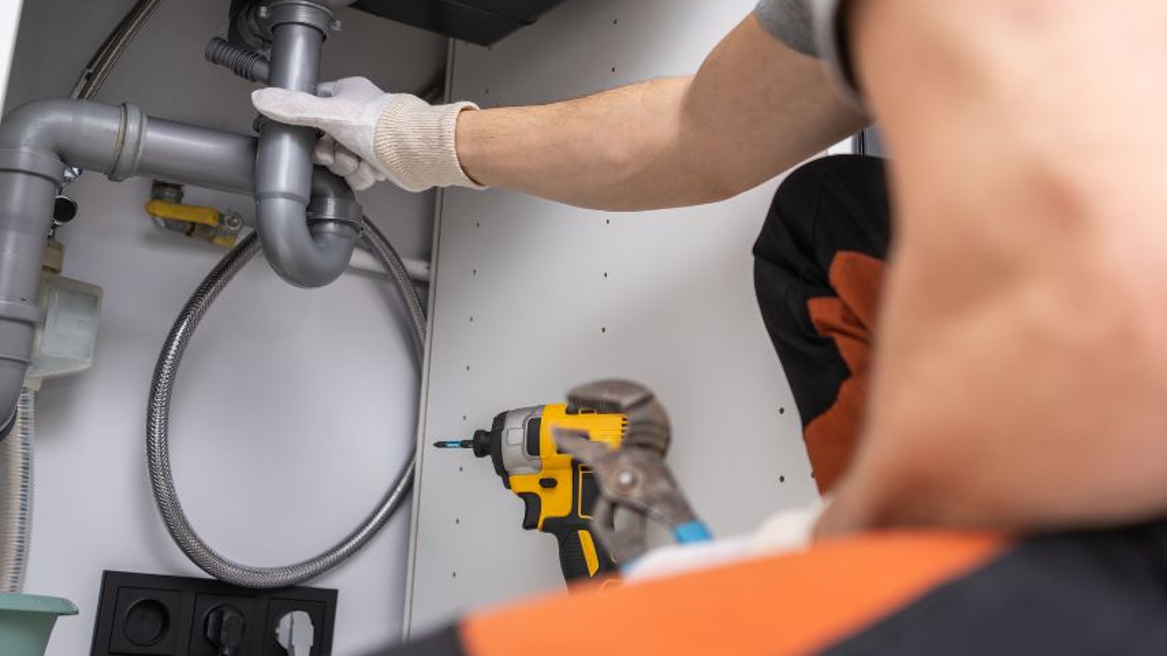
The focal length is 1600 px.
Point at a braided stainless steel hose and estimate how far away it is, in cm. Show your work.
Pixel: (166, 401)
Edge pixels: (224, 581), (365, 217)
Size in the image = √((365 - 224)² + (581 - 217)²) = 390 px
True size ≈ 30.3 cm
Depth = focal length × true size / size in the image = 1600 × 30.3 / 390 = 124.3 cm
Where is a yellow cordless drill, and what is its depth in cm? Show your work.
Pixel: (551, 476)
Edge pixels: (514, 409), (601, 573)
Size in the image = √((601 - 514)² + (573 - 409)²) = 186 px
True size ≈ 13.1 cm
Depth = focal length × true size / size in the image = 1600 × 13.1 / 186 = 112.7 cm
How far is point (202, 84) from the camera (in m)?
1.344
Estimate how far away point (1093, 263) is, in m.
0.516
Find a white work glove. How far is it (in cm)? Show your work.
Pixel: (375, 134)
Edge pixels: (253, 96), (480, 185)
Size in the image = √((480 - 253)² + (185 - 96)²) = 244 px
True size ≈ 17.4 cm
Depth = focal length × true size / size in the image = 1600 × 17.4 / 244 = 114.1 cm
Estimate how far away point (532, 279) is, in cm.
130.3
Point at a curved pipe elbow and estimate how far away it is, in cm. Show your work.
Pixel: (301, 211)
Edge pixels: (275, 123), (324, 284)
Size in the image = √((324 - 275)² + (284 - 123)²) = 168 px
True size ≈ 12.2 cm
Depth = focal length × true size / size in the image = 1600 × 12.2 / 168 = 116.2 cm
